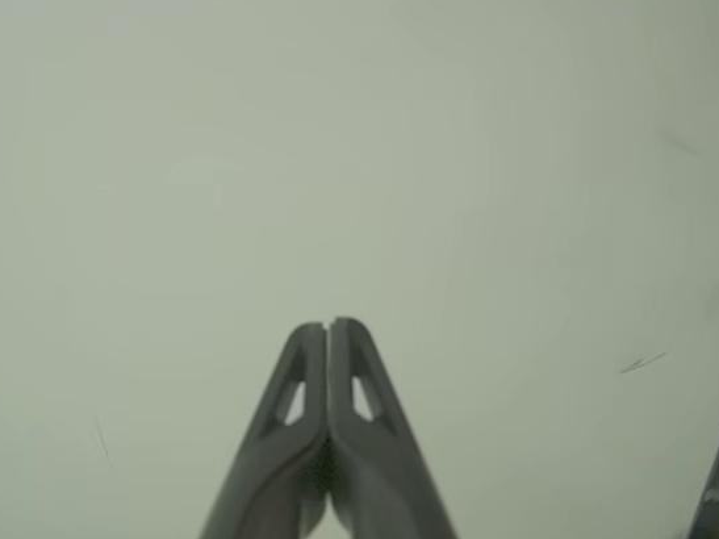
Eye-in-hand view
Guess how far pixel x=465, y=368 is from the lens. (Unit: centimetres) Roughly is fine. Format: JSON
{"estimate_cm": 80}

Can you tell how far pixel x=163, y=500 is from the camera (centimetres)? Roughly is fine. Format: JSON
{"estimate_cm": 85}

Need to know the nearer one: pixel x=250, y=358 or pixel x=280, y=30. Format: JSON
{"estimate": "pixel x=280, y=30"}

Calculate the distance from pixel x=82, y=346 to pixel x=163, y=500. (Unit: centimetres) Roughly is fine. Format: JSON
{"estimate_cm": 25}

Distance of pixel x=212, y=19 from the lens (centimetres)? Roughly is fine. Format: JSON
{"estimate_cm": 63}

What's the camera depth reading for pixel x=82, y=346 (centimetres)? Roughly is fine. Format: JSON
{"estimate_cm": 75}

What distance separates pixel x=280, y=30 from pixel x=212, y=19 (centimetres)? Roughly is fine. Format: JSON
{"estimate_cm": 6}

